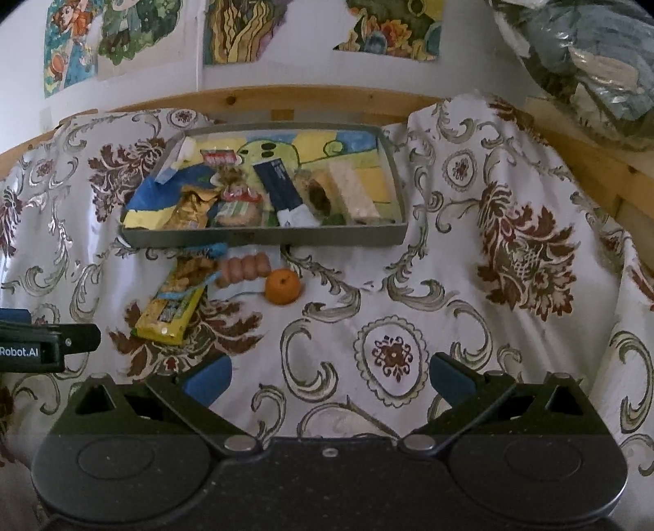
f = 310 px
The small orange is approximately 3.9cm in width.
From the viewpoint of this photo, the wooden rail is 52.8cm away.
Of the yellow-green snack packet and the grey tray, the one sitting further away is the grey tray.
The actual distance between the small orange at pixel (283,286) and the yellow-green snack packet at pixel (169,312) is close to 11.9cm.
